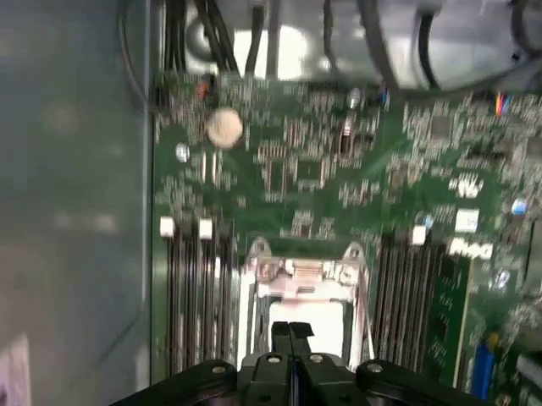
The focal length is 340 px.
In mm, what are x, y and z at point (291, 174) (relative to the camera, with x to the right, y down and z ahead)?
(13, -19, 195)

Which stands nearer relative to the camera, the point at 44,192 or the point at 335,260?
the point at 44,192

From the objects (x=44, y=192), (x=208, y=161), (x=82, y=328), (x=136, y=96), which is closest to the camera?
(x=44, y=192)

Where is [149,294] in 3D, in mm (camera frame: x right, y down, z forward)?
(-72, 52, 202)

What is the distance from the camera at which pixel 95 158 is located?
13.1cm

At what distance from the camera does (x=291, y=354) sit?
0.122 metres

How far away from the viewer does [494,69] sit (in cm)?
20.2

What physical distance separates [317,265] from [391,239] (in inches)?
1.75

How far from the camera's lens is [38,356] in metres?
0.102

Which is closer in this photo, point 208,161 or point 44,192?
point 44,192

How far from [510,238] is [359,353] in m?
0.116

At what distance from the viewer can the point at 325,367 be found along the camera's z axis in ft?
0.355

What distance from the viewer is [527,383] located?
0.176 metres

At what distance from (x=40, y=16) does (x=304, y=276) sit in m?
0.163

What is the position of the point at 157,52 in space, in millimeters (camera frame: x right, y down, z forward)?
(-64, -89, 191)

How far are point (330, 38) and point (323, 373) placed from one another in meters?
0.181

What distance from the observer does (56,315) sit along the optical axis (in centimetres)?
11.0

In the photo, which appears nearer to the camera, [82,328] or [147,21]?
[82,328]

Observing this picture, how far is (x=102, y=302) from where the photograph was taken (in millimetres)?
144

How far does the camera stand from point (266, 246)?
0.199 m

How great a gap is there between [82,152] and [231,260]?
0.103 metres

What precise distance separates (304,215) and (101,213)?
0.354 ft

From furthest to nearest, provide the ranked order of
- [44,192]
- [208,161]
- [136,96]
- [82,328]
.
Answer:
[208,161], [136,96], [82,328], [44,192]
